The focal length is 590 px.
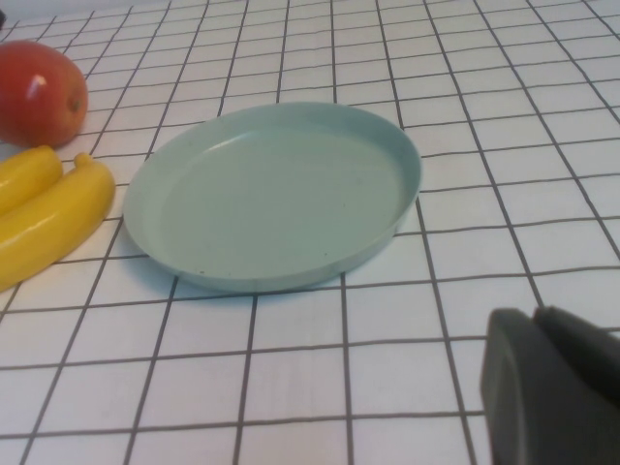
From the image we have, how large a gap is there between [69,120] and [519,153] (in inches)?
13.23

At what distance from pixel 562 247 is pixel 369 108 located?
0.661ft

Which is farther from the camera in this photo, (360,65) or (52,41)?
(52,41)

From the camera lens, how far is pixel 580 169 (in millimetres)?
371

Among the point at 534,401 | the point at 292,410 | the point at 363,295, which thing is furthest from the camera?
the point at 363,295

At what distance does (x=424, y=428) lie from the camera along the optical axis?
0.251m

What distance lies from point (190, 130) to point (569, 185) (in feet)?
0.857

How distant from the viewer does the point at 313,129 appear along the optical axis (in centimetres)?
44.2

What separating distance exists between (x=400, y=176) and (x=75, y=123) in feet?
0.873

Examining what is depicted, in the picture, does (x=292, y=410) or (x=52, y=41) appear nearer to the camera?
(x=292, y=410)

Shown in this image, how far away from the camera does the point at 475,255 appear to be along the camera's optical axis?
0.326m

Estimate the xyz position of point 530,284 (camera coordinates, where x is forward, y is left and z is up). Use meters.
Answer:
(0.305, -0.114, -0.020)

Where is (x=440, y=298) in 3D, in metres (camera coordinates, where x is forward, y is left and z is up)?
(0.305, -0.068, -0.028)

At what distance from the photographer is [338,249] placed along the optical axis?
33.9cm

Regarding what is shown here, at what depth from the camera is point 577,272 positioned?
0.307 m

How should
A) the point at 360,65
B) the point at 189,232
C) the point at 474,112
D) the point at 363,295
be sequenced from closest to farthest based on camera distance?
the point at 363,295, the point at 189,232, the point at 474,112, the point at 360,65

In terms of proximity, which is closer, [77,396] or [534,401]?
[534,401]

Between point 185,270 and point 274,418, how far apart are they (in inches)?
3.97

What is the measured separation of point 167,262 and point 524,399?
0.275 metres

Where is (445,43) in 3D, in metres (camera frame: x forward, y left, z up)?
(0.537, -0.124, 0.183)

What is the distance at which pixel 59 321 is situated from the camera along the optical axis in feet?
1.088

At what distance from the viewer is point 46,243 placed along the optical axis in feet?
1.168

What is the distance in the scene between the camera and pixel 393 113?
1.489 ft
